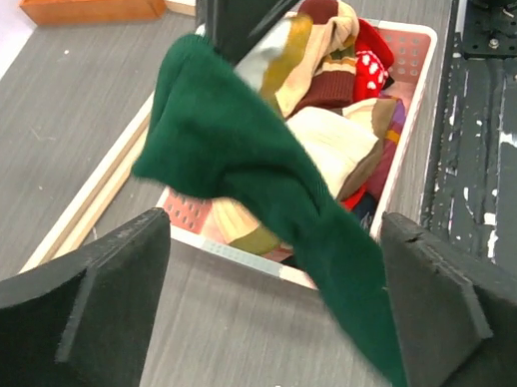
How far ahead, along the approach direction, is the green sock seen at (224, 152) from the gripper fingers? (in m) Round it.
0.01 m
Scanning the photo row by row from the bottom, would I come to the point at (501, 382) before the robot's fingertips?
yes
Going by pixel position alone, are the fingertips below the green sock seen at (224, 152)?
yes
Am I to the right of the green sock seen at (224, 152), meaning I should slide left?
yes
